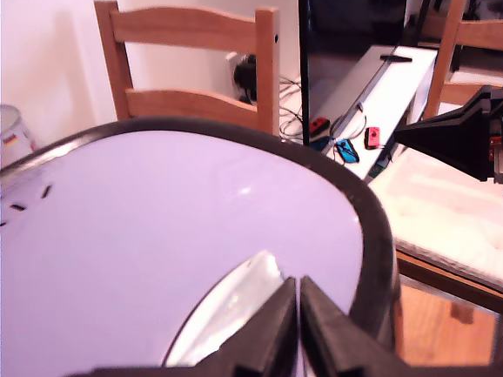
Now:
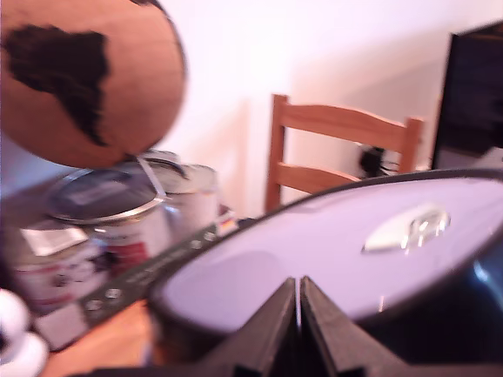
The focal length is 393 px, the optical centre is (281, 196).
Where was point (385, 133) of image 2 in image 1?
[236, 33]
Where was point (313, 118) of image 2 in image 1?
[151, 26]
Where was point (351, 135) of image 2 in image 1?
[199, 41]
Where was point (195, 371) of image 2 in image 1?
on the gripper
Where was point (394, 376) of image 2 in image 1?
on the gripper
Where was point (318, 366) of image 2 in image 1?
on the gripper
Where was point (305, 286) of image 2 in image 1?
on the gripper
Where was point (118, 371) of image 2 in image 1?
on the gripper
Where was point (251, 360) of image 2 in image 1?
on the gripper
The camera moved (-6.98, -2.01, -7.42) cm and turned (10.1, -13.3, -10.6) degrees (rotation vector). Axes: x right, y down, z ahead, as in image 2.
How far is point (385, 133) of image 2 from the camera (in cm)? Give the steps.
Same point in image 1: (236, 33)
Lens distortion: small
Without the rotation = (236, 33) rotated by (-10.1, 13.3, 10.6) degrees = (351, 111)
Shift in x = 351 - 385 = -34 px
Pixels from centre = 351 - 281 = 70 px
Depth = (focal length * move right - pixels from centre * move ahead) / shift = (393 * (-6.98) - 70 * (-7.42)) / (-34) = (-2743.14 - (-519.4)) / (-34) = -2223.74 / (-34) = 65.4 cm
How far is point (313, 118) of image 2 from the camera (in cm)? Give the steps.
Same point in image 1: (151, 26)
Lens distortion: small
Without the rotation = (151, 26) rotated by (-10.1, 13.3, 10.6) degrees = (275, 97)
Shift in x = 275 - 313 = -38 px
Pixels from centre = 275 - 281 = -6 px
Depth = (focal length * move right - pixels from centre * move ahead) / shift = (393 * (-6.98) - (-6) * (-7.42)) / (-38) = (-2743.14 - 44.52) / (-38) = -2787.66 / (-38) = 73.4 cm
